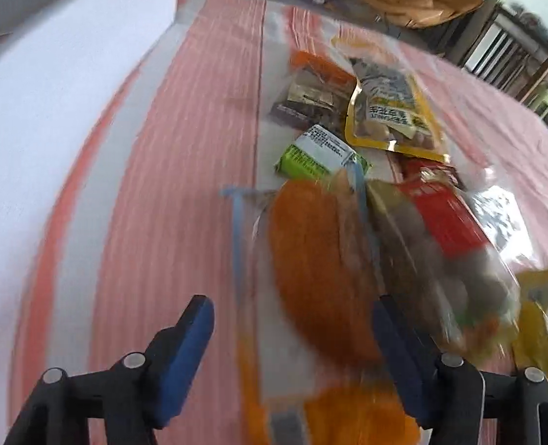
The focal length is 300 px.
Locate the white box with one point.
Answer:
[43, 92]

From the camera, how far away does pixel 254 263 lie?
169 mm

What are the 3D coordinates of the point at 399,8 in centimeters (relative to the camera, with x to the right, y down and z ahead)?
(63.5, -111.9, 117.1)

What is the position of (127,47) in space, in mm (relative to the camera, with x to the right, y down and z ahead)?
(-115, -133, 183)

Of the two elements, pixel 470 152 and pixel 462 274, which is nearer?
pixel 462 274

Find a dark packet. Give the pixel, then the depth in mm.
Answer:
[312,92], 241 mm

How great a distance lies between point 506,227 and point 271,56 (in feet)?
0.951

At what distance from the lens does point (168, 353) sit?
0.076 meters

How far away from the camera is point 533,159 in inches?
12.88

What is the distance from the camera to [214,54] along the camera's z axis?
266mm

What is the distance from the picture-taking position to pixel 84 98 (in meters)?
0.148

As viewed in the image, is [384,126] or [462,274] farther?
[384,126]

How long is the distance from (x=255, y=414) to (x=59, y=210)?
0.163 meters

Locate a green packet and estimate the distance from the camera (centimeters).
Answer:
(317,158), 20.1 centimeters

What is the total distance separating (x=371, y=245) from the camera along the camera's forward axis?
6.05 inches

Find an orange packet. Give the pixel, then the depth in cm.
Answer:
[317,268], 14.7 cm

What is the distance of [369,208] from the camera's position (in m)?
0.164

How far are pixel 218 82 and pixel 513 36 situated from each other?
2109mm

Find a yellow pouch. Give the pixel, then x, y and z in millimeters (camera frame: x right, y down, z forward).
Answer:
(391, 106), at (97, -97, 226)

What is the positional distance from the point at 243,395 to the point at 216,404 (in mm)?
15

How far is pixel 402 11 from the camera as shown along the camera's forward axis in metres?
1.174

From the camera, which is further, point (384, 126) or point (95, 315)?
point (384, 126)
